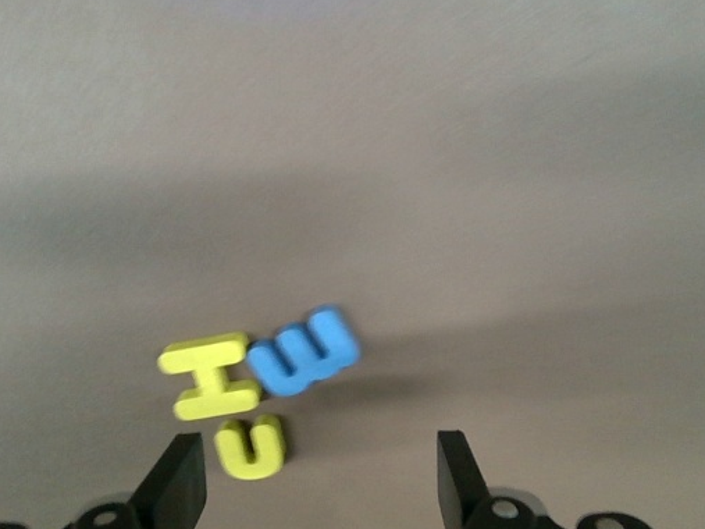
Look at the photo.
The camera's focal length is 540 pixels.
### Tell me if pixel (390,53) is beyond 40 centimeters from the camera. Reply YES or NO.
NO

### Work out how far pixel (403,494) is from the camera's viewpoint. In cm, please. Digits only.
22.5

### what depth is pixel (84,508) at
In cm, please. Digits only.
22.9

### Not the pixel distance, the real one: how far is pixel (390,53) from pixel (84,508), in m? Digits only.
0.221

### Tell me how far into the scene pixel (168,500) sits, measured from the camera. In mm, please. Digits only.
126

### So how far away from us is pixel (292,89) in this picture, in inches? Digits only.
7.0

